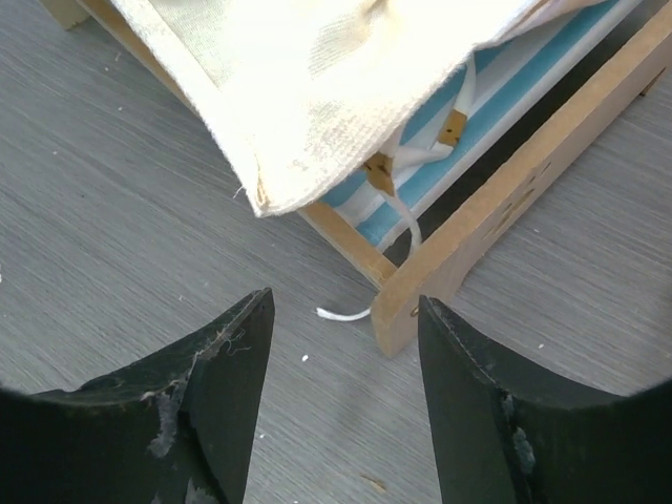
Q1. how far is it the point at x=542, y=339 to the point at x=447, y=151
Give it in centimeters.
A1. 15.7

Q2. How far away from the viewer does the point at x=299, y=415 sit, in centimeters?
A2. 32.7

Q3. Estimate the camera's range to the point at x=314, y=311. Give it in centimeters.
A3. 35.3

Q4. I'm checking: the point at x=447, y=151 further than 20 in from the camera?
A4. No

